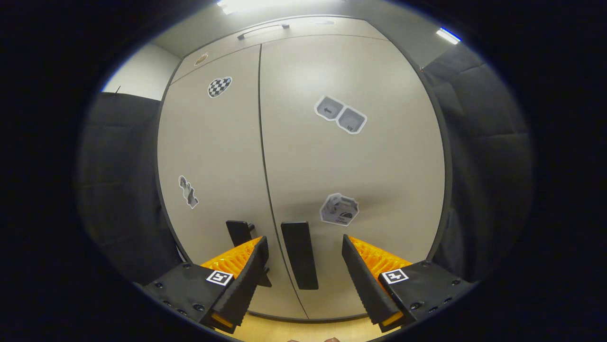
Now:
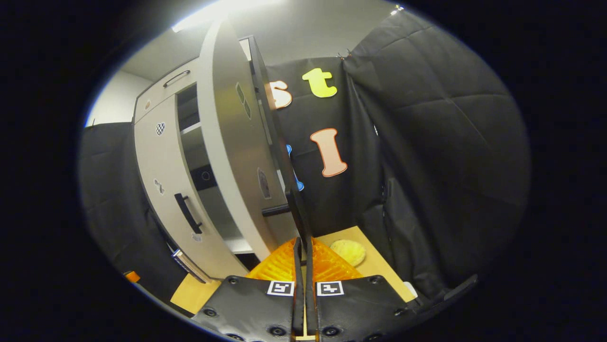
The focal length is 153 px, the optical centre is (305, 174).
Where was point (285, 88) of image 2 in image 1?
hidden
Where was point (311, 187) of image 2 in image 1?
hidden
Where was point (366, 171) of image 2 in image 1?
hidden
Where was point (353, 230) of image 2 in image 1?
hidden
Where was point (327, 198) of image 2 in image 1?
hidden
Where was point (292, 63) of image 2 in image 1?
hidden
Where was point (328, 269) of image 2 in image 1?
on the gripper
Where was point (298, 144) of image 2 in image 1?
hidden
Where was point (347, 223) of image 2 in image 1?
hidden
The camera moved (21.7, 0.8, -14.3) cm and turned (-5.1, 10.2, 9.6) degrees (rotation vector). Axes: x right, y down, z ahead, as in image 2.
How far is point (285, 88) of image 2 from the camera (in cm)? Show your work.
Match in image 1: hidden, so can't triangulate
Estimated depth ≈ 78.0 cm
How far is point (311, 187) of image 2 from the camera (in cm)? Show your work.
Match in image 1: hidden, so can't triangulate
Estimated depth ≈ 87.1 cm
